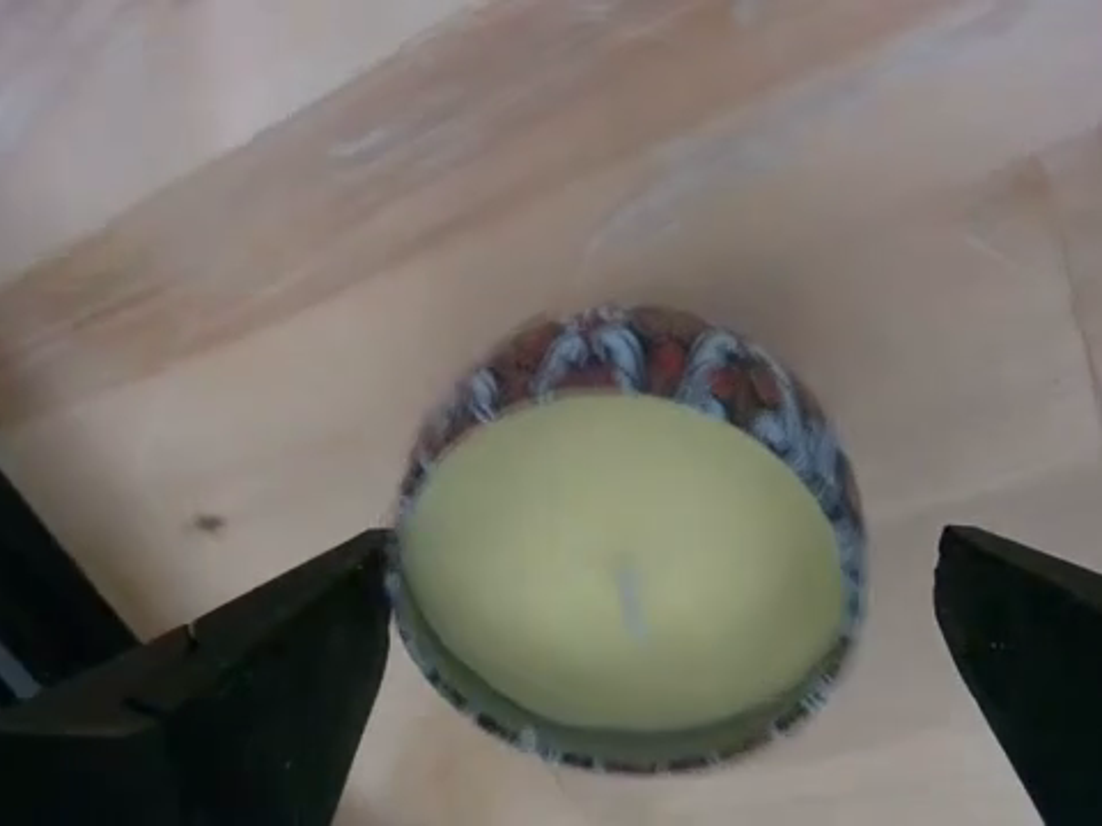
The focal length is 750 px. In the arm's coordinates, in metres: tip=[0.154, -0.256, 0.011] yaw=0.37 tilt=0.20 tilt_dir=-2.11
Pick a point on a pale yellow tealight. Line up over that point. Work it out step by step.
Pale yellow tealight: pixel (625, 565)
Spot straight below the gripper: (657, 550)
Offset right in the picture ≈ -0.003 m
Offset up in the picture ≈ 0.008 m (measured in the arm's xy plane; from this camera angle, the point appears below the landing spot)
Picture right, in the arm's axes = (cos(yaw), sin(yaw)) = (cos(0.37), sin(0.37)) = (0.932, 0.362)
Picture up, in the arm's axes = (-sin(yaw), cos(yaw)) = (-0.362, 0.932)
Move = offset right * picture right + offset up * picture up = -0.003 * (0.932, 0.362) + 0.008 * (-0.362, 0.932) = (-0.006, 0.006) m
Goal = tip + move = (0.154, -0.256) + (-0.006, 0.006) = (0.148, -0.250) m
Distance to move = sqrt((-0.006)^2 + 0.006^2) = 0.008 m
Lined up before the move (within 0.02 m)? 0.008 < 0.02, so yes
